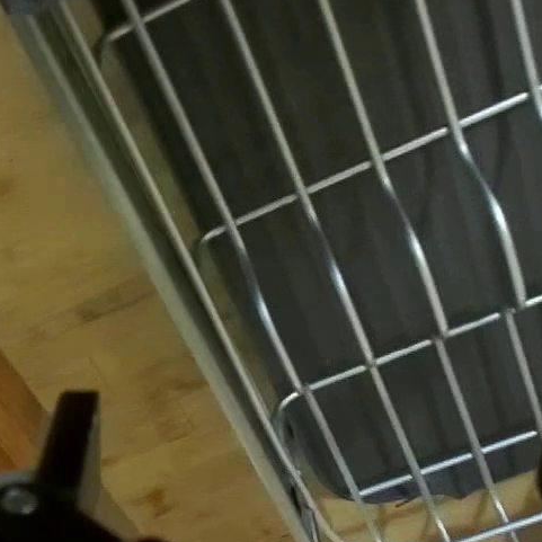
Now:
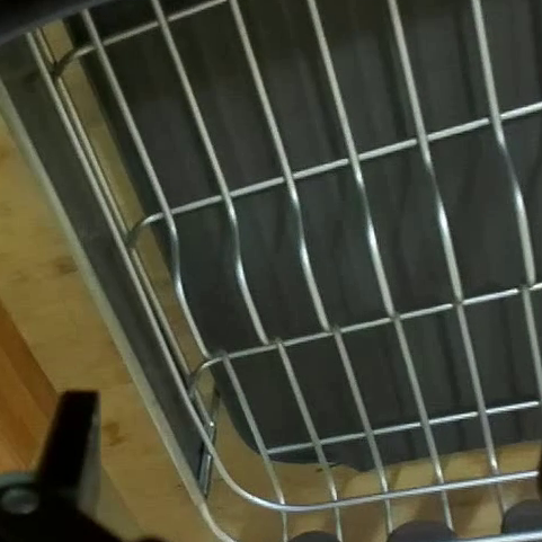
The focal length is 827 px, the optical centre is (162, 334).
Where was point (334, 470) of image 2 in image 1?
[439, 504]
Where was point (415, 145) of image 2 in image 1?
[521, 102]
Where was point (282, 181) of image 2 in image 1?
[369, 167]
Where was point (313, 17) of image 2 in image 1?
out of view
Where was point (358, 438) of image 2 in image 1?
[464, 461]
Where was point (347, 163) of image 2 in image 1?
[446, 134]
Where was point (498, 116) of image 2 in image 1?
out of view
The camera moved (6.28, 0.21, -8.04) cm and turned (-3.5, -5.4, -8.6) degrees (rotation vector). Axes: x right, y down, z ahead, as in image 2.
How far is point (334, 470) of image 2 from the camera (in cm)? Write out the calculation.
In image 1: (439, 504)
Lens distortion: small
Corrected for the turn = (439, 504) rotated by (3.5, 5.4, 8.6) degrees = (499, 503)
Parallax in x = 499 − 334 = 165 px
Pixels from centre = 499 − 162 = 337 px
Depth = (focal length × move right − pixels from centre × move ahead) / parallax = (827 × 6.28 − 337 × (-8.04)) / 165 = (5193.56 − (-2709.48)) / 165 = 7903.04 / 165 = 47.9 cm
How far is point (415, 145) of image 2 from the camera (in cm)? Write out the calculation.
In image 1: (521, 102)
Lens distortion: small
Corrected for the turn = (521, 102) rotated by (3.5, 5.4, 8.6) degrees = (663, 100)
Parallax in x = 663 − 415 = 248 px
Pixels from centre = 663 − 162 = 501 px
Depth = (focal length × move right − pixels from centre × move ahead) / parallax = (827 × 6.28 − 501 × (-8.04)) / 248 = (5193.56 − (-4028.04)) / 248 = 9221.6 / 248 = 37.2 cm
